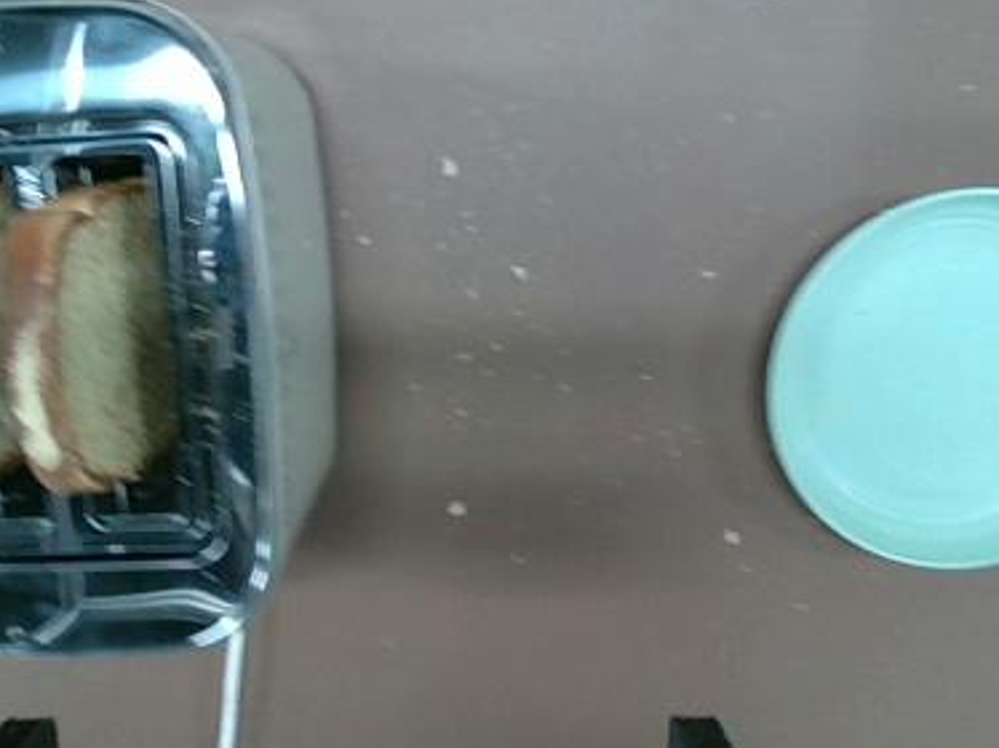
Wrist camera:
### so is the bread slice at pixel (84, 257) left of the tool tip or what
Yes.

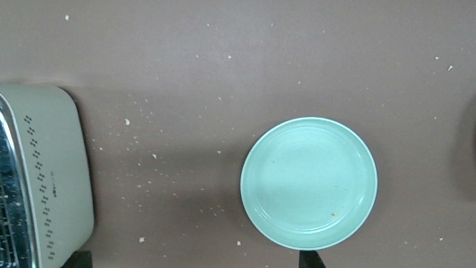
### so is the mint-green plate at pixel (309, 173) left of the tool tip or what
No.

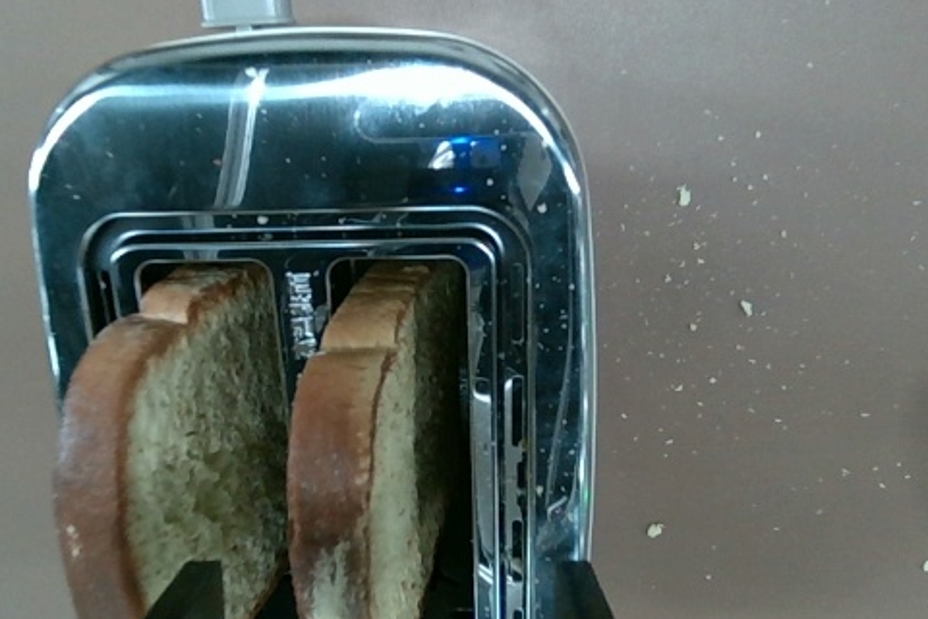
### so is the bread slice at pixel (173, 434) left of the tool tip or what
Yes.

